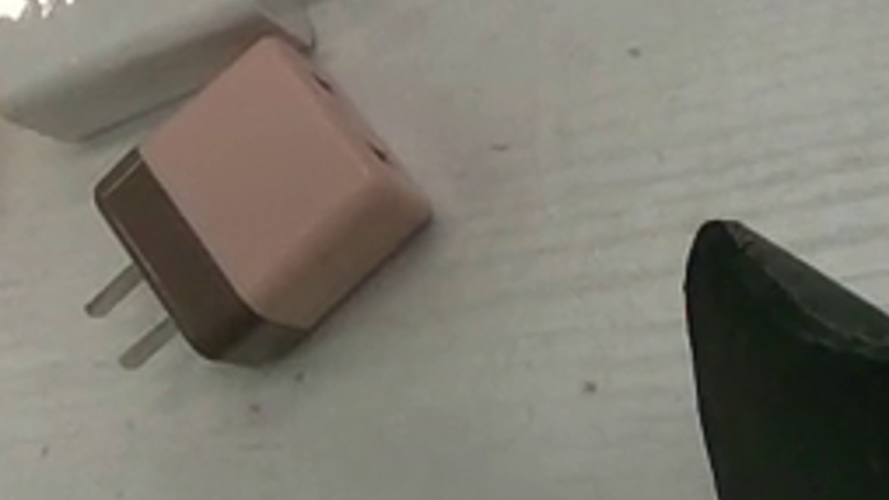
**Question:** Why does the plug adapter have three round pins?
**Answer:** It has two flat prongs.

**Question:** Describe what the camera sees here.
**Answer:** A pink and brown plug adapter lies on a pale, streaky surface with a few dark specks. A whitish object is partly visible at the top left, and a black, pointed shape that is probably part of the gripper comes in at the lower right.

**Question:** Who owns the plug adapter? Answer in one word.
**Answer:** Unknown

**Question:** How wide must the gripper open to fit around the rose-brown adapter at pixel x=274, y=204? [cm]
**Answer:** 4.7

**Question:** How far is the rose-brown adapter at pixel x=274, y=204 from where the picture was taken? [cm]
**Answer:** 23.1

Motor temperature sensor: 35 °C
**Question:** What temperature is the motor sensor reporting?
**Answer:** The motor sensor is reporting 35 °C.

